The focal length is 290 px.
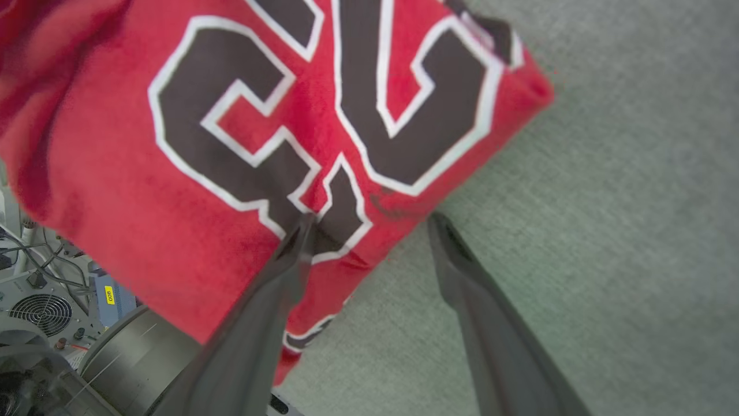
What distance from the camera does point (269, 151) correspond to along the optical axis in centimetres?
10.3

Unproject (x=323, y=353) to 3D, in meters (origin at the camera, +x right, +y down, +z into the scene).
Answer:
(-0.021, 0.070, 0.133)

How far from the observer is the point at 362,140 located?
0.09 meters

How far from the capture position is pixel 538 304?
0.10m

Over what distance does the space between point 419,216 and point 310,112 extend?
0.05 m

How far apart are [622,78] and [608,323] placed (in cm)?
7.7

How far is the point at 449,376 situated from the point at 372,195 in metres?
0.08

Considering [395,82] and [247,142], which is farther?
[247,142]

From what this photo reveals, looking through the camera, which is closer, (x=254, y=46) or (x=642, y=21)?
(x=642, y=21)

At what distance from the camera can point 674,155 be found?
0.07 metres

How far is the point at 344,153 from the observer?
0.10m

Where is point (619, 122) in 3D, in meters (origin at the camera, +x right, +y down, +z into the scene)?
(0.071, -0.023, 0.077)

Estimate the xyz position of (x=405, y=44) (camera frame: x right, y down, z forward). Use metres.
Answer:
(0.011, -0.045, 0.078)

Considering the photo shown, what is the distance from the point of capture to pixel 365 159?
0.310 ft

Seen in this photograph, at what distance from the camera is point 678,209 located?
7.8 cm

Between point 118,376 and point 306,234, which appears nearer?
point 306,234

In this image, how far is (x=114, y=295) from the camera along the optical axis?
1.475ft

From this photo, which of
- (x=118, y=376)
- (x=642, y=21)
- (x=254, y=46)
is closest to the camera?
(x=642, y=21)

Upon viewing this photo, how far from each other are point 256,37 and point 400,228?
8.1 cm

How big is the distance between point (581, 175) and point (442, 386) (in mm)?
97

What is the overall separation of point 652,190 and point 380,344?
108 mm

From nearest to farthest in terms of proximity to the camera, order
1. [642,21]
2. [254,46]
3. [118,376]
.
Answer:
[642,21]
[254,46]
[118,376]

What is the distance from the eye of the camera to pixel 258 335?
0.06 meters
